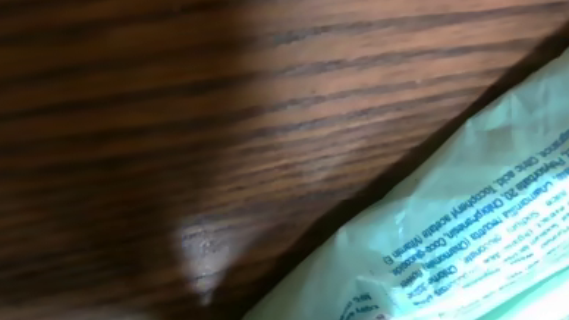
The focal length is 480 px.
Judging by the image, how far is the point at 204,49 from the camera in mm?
76

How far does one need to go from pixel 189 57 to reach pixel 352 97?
29mm

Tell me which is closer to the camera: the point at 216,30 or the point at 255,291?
the point at 216,30

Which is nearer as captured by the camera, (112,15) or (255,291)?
(112,15)

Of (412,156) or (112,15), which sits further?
(412,156)

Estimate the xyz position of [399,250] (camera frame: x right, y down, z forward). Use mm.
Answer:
(20, 16, 84)

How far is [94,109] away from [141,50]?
0.012 metres

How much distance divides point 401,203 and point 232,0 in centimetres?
4.5

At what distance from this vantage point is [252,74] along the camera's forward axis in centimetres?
7.9

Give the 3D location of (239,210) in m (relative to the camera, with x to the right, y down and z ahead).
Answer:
(-0.008, 0.010, 0.089)

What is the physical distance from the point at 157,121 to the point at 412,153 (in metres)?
0.048

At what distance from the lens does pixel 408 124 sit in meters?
0.090

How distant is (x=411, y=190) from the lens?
0.286 feet

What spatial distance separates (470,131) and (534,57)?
0.019 m

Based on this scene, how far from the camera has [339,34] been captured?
0.080m

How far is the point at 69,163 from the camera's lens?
0.078 meters

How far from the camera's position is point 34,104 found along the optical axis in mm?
73

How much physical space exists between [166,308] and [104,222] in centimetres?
2.3

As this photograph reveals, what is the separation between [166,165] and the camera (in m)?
0.082

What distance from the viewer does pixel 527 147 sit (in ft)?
0.272

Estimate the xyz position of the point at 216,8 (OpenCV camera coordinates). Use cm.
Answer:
(-1.1, -2.3, 7.4)
